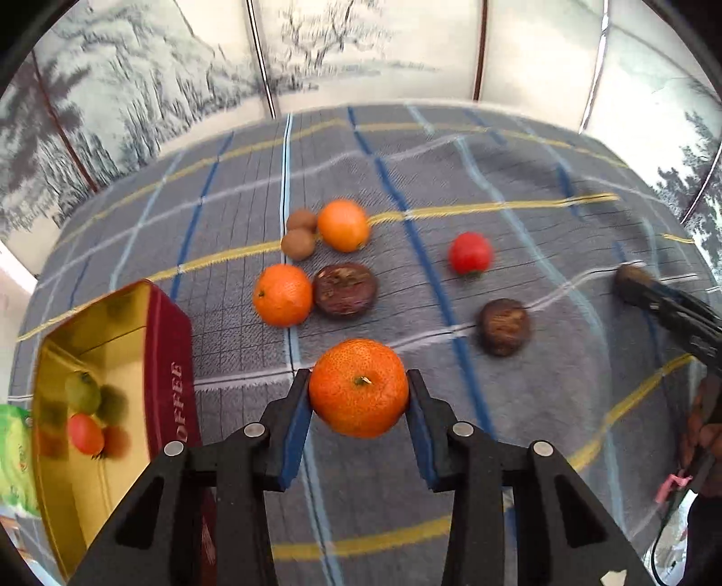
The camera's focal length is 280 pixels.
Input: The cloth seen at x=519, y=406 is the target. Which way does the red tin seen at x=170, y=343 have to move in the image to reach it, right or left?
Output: right
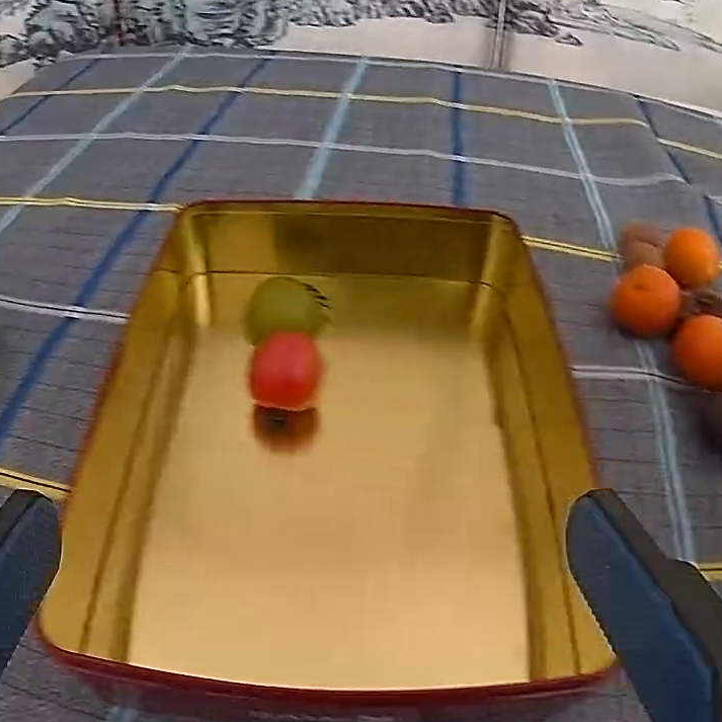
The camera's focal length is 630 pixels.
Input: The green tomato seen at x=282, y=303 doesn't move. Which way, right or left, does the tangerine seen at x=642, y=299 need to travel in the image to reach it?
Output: left
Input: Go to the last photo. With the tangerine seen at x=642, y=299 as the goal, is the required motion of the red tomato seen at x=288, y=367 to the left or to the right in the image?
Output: right
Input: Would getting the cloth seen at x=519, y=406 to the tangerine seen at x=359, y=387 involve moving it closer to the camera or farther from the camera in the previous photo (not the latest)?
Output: closer
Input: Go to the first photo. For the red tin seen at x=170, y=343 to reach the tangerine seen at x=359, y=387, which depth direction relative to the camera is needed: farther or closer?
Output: closer
